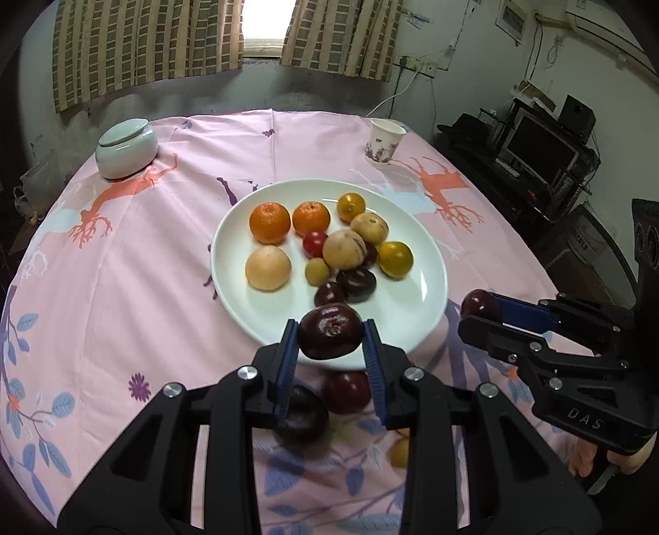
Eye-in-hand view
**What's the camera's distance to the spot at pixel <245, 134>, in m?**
Estimated at 0.473 m.

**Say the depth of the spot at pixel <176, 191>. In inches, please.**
The depth is 12.9 in.

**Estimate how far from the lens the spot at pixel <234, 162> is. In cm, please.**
Roughly 40.7 cm from the viewpoint.

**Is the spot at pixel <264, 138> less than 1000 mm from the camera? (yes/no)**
Yes.

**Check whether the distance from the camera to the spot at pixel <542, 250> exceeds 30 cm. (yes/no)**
Yes.

